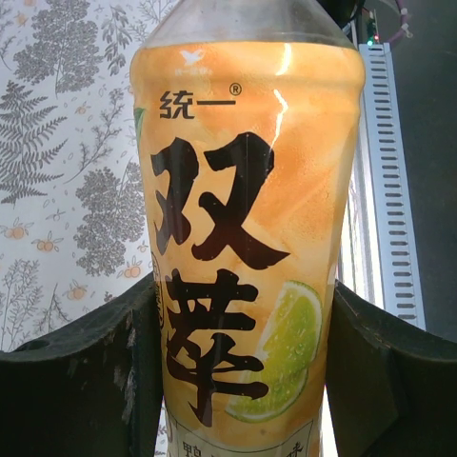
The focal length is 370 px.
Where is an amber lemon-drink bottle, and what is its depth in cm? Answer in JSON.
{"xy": [247, 86], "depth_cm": 7.3}
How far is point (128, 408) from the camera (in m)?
0.089
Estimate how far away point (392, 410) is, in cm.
6.4
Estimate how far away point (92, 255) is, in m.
0.386
